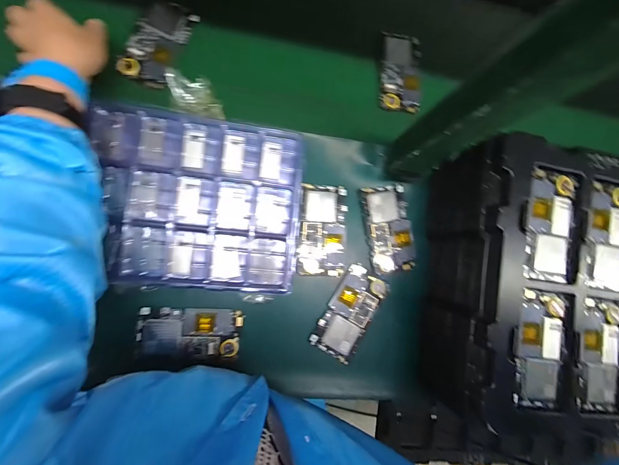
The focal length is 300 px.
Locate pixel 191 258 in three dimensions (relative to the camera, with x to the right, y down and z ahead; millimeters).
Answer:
(-141, 32, 355)

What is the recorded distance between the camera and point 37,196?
0.769 ft

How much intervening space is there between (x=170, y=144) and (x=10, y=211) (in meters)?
0.169

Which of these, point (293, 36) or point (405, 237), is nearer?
point (405, 237)

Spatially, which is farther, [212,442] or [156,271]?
[156,271]

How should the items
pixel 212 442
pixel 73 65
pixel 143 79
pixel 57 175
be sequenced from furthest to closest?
1. pixel 143 79
2. pixel 73 65
3. pixel 57 175
4. pixel 212 442

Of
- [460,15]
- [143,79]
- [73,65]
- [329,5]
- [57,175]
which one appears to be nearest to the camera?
[57,175]

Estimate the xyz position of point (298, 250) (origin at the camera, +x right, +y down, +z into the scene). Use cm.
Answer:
(-1.4, 2.4, 40.2)

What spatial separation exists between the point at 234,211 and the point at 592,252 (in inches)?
16.86

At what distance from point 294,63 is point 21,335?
0.470 meters

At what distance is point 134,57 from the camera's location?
1.286 feet

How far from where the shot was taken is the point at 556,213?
35.0 centimetres

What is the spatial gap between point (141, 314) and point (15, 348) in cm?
18.3

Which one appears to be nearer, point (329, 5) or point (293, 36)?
point (329, 5)

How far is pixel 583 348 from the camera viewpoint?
344mm

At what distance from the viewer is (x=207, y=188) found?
1.192 feet

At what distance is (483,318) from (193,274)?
0.338 meters

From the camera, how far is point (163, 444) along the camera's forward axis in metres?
0.199

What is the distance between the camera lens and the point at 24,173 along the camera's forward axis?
236 mm

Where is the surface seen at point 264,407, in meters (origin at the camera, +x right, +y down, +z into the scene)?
(-0.040, 0.153, 0.261)

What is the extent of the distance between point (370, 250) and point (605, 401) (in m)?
0.319

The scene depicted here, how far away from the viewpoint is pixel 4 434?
0.154 metres

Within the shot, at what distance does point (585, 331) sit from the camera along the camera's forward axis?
0.345 m
